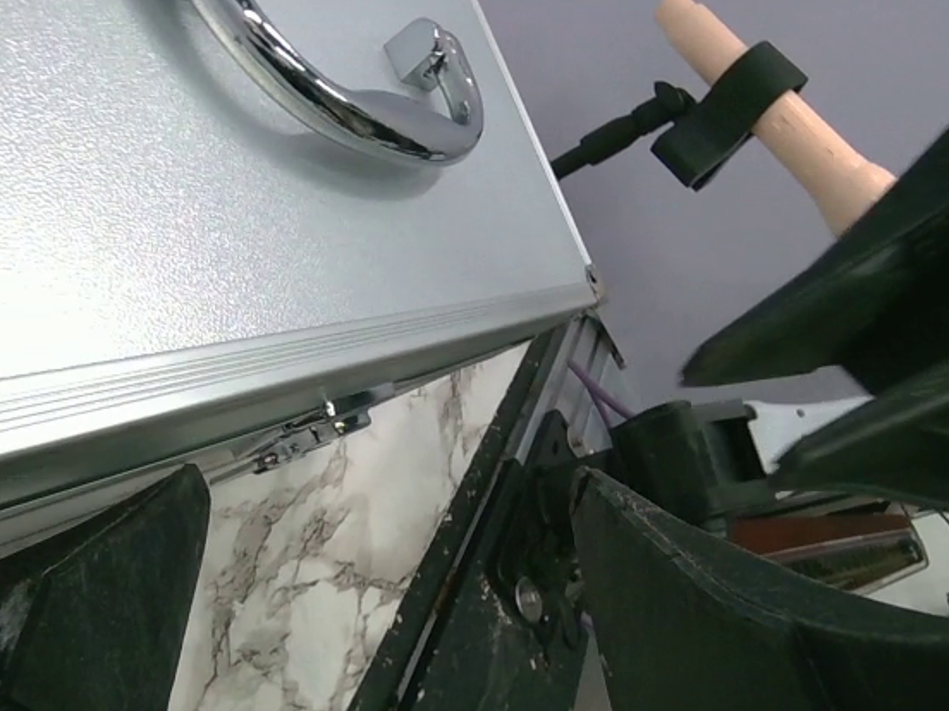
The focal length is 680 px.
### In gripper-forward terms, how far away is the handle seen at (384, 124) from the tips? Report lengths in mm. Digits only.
56

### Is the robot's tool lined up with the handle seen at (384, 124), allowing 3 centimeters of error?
no

